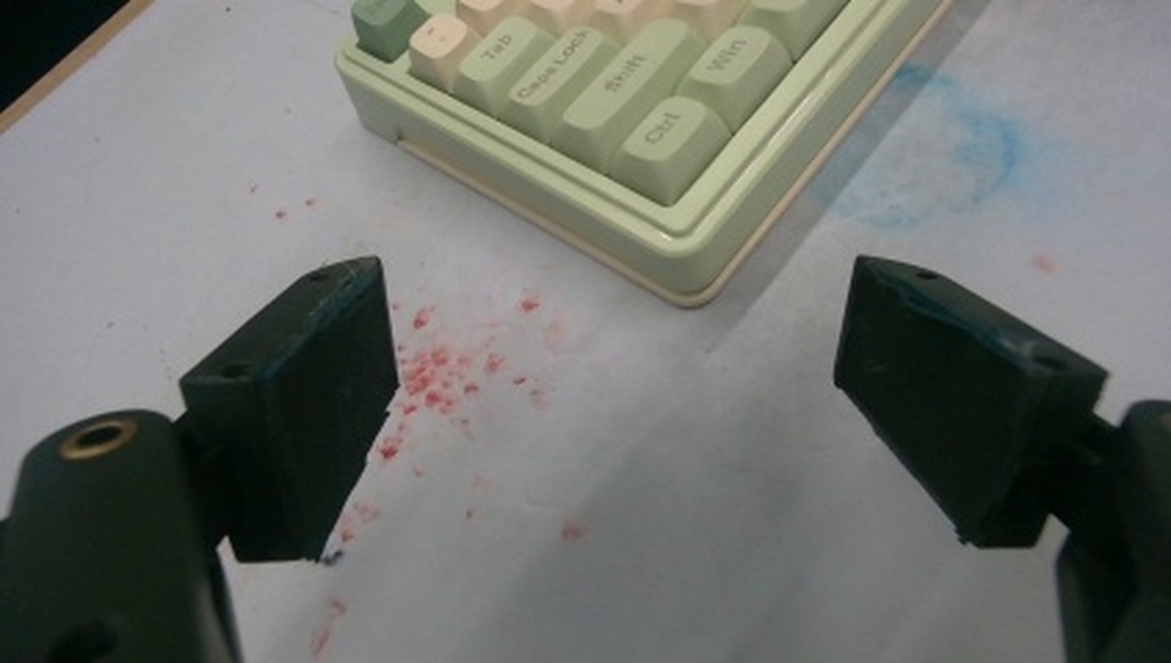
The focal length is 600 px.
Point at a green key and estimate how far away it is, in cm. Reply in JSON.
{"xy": [672, 145], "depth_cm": 12.5}
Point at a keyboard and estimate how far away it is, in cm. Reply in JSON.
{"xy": [639, 117], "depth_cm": 13.5}
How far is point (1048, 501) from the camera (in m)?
0.072
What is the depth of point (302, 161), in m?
0.216
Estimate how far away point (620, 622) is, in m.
0.113
